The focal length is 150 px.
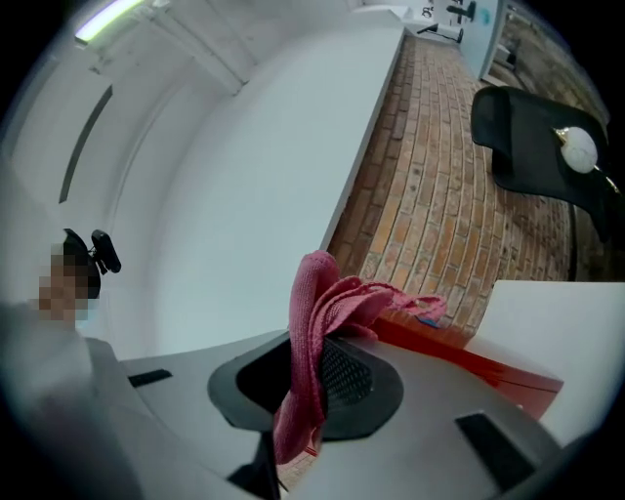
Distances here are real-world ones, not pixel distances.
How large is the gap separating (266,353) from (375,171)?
0.72 metres

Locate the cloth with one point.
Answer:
(312,333)

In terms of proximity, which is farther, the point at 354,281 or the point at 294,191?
the point at 294,191

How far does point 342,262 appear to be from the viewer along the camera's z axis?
0.58m

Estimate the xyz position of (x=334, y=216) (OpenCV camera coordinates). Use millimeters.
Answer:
(87, -142, 483)

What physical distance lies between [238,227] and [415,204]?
746mm

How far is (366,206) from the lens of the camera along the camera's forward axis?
56.1 cm

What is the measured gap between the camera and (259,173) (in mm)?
606

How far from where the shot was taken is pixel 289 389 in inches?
3.25

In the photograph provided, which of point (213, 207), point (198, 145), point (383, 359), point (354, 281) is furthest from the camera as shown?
point (198, 145)

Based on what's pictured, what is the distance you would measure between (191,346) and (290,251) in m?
0.95

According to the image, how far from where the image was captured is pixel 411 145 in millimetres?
498

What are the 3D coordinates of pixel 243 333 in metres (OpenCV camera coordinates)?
(-0.274, 0.316, 0.556)

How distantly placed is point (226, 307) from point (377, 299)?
692 mm

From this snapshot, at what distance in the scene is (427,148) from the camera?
0.47 metres

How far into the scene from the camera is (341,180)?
462mm

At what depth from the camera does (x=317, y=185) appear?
49.1cm

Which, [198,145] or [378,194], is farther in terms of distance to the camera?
[198,145]
